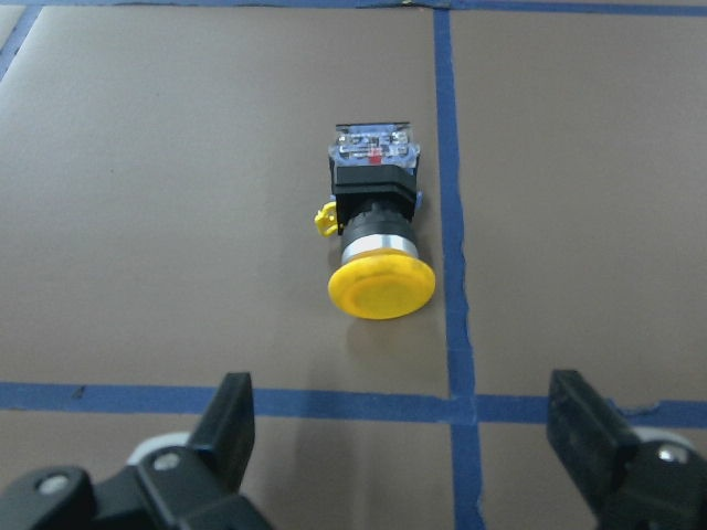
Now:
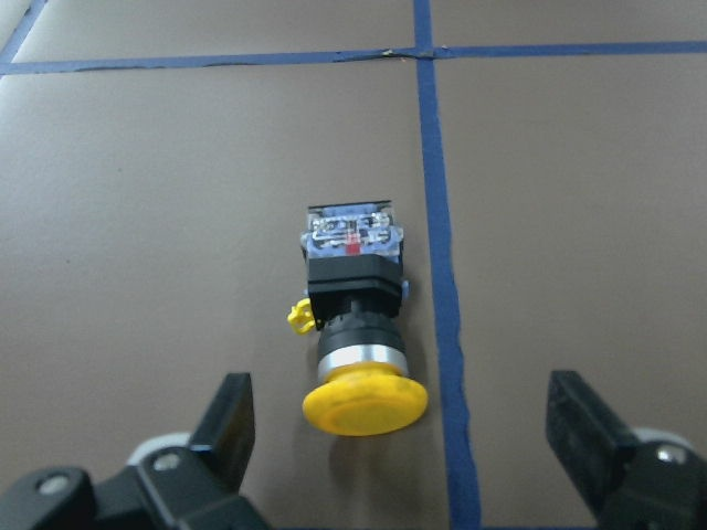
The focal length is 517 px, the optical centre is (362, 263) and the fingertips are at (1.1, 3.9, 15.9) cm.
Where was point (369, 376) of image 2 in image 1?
[388, 255]
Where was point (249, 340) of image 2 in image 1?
[277, 242]
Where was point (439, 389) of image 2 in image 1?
[443, 287]
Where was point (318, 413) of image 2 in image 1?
[342, 290]
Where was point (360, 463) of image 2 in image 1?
[373, 341]
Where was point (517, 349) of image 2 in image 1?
[513, 258]
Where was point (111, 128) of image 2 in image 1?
[149, 58]
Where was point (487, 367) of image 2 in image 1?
[486, 271]
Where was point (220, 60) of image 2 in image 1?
[249, 1]
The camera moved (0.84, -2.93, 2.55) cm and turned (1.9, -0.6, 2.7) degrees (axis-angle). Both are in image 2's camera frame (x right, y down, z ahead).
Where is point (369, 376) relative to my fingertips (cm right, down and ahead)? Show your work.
Match in image 1: (388, 255)
Lens distortion: small
Without the rotation = (388, 255) rotated by (-1.9, 0.6, -2.7) degrees = (393, 271)
Disparity in y = 271 - 376 = -105 px
Pixels from centre = 271 - 263 = 8 px
Depth = (focal length * move down - pixels from centre * move ahead) / disparity = (517 * (-2.93) - 8 * 2.55) / (-105) = (-1514.81 - 20.4) / (-105) = -1535.21 / (-105) = 14.6 cm
Right of the camera = (x - centre x) * depth / focal length = (369 - 362) * 14.6 / 517 = 0.2 cm
Down from the camera = (y - centre y) * depth / focal length = (376 - 263) * 14.6 / 517 = 3.2 cm
Offset = (right, down, depth) - fingertips = (0.2, 3.2, 14.6) - (1.1, 3.9, 15.9) = (-0.9, -0.7, -1.3) cm
Would the fingertips close on that exact spot? yes
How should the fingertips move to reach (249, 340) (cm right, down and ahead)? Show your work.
Match in image 1: (277, 242)
Lens distortion: small
Without the rotation = (277, 242) rotated by (-1.9, 0.6, -2.7) degrees = (282, 263)
Disparity in y = 263 - 340 = -77 px
Pixels from centre = 263 - 263 = 0 px
Depth = (focal length * move down - pixels from centre * move ahead) / disparity = (517 * (-2.93) - 0 * 2.55) / (-77) = (-1514.81 - 0) / (-77) = -1514.81 / (-77) = 19.7 cm
Right of the camera = (x - centre x) * depth / focal length = (249 - 362) * 19.7 / 517 = -4.3 cm
Down from the camera = (y - centre y) * depth / focal length = (340 - 263) * 19.7 / 517 = 2.9 cm
Offset = (right, down, depth) - fingertips = (-4.3, 2.9, 19.7) - (1.1, 3.9, 15.9) = (-5.4, -1.0, 3.8) cm
Would the fingertips close on that exact spot? no
